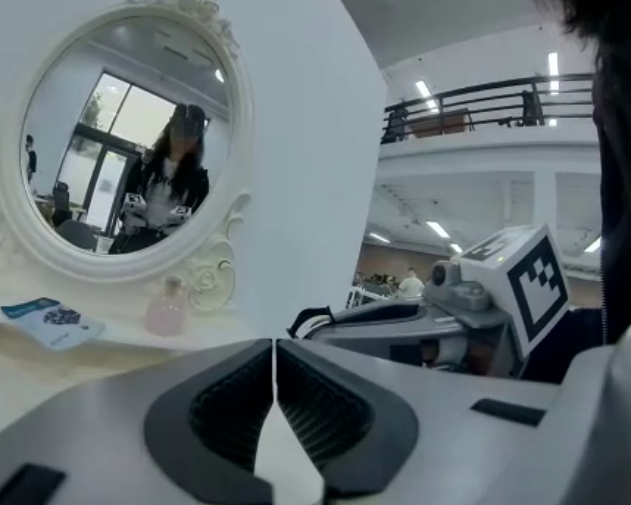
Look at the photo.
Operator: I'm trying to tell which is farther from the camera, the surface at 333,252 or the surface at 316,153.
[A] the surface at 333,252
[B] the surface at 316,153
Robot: A
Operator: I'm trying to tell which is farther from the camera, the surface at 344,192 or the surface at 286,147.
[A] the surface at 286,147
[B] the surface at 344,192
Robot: B
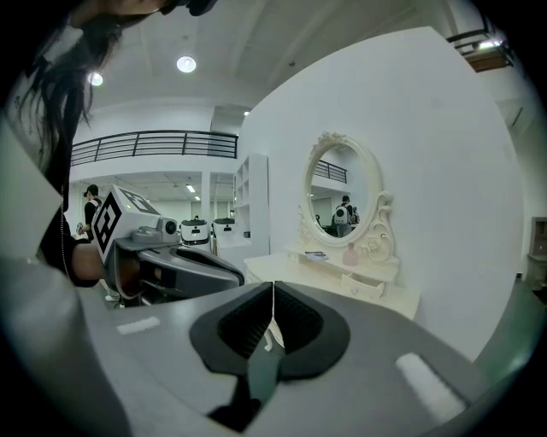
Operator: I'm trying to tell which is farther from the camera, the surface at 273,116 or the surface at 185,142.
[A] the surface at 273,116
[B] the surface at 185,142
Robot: B
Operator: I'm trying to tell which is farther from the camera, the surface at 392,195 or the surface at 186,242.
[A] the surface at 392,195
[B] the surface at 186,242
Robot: B
